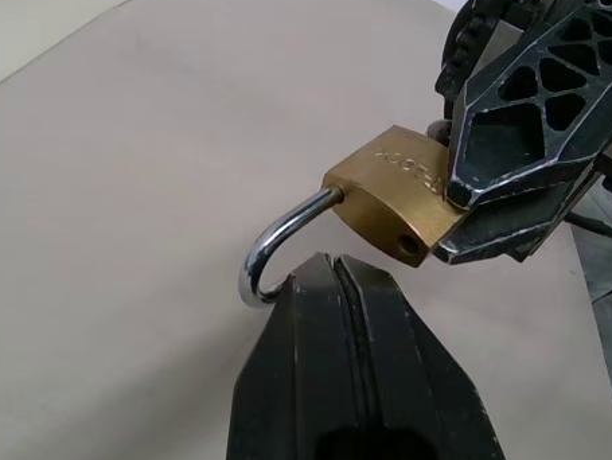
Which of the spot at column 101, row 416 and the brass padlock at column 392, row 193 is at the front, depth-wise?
brass padlock at column 392, row 193
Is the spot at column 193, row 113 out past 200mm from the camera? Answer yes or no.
Yes.
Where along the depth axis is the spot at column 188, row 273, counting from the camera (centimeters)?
24.3
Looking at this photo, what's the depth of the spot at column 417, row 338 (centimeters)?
7.2
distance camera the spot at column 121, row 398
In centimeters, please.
19.1
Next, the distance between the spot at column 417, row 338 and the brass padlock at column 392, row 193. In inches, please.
1.1
